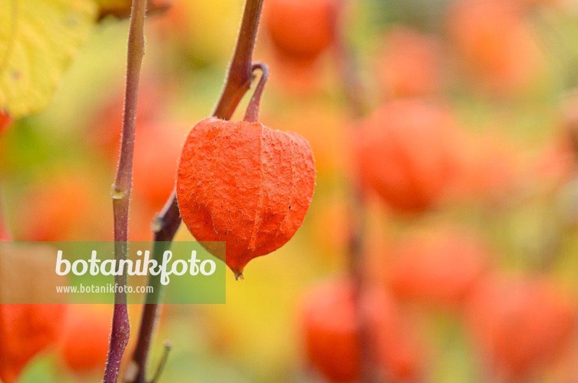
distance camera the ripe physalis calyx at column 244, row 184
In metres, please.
0.263 m.

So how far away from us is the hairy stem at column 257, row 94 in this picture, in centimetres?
28.6 cm.

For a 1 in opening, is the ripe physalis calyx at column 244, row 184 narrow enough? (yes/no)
No.

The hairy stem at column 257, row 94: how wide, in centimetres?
0.3 cm.

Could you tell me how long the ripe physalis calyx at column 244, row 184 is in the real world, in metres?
0.067 m.

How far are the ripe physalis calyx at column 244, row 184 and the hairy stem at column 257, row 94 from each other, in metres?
0.039 m.

